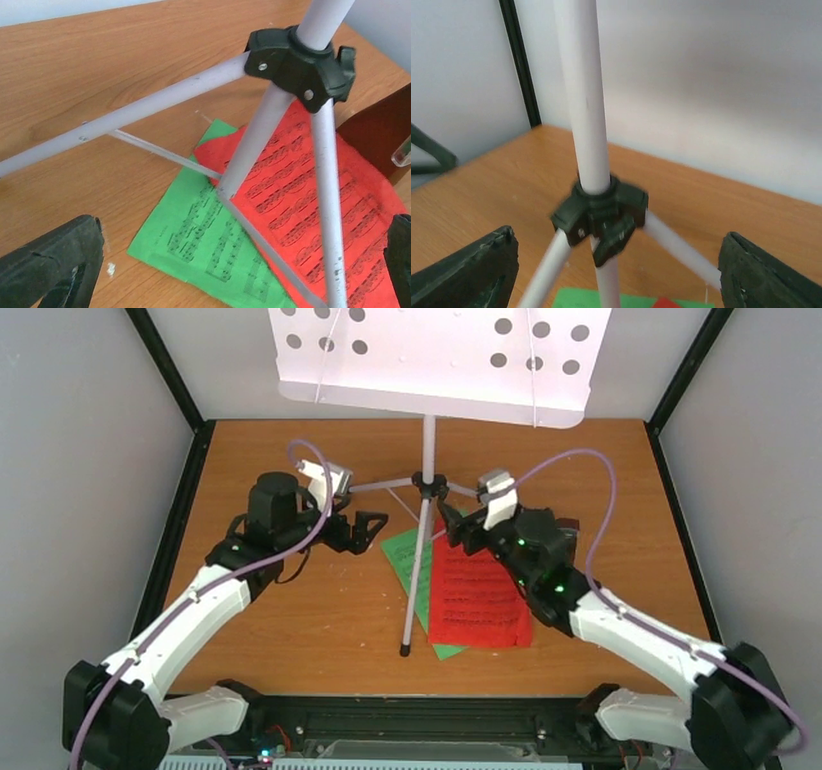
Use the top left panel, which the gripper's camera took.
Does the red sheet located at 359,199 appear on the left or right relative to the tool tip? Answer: Right.
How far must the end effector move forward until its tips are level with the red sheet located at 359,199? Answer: 25.4 cm.
